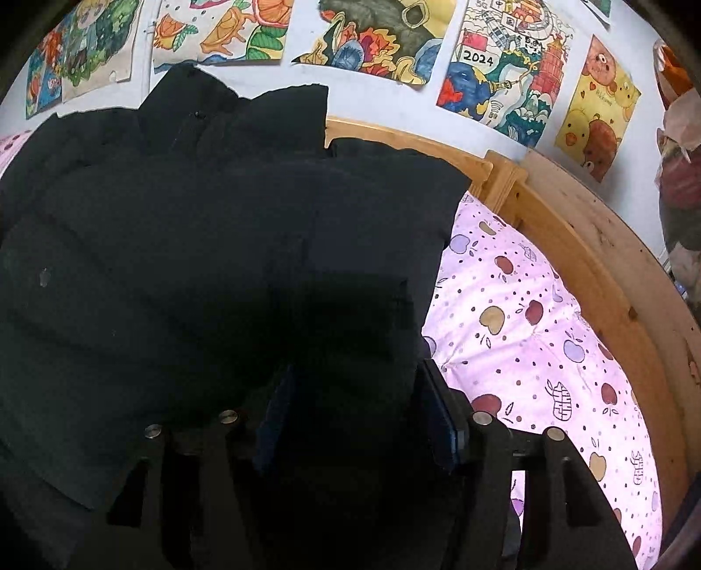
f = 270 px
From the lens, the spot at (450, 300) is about 5.8 in away.
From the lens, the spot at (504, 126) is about 15.7 in away.
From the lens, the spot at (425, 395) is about 3.6 in away.
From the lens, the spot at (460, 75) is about 13.0 in away.
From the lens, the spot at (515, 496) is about 3.0 in away.
